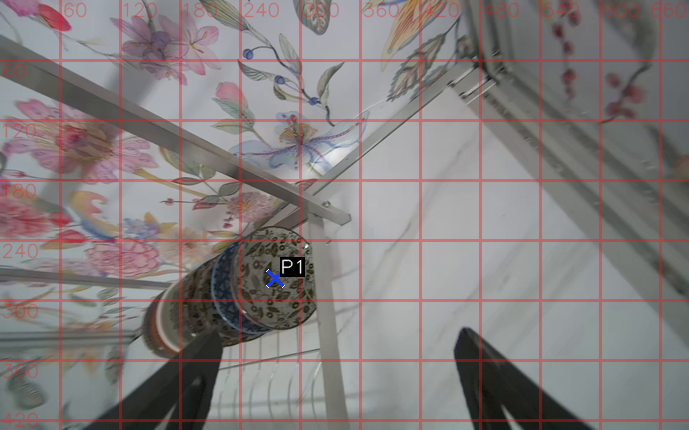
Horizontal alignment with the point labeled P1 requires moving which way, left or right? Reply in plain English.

Left for the point labeled P1.

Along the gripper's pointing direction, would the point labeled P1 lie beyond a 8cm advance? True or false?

true

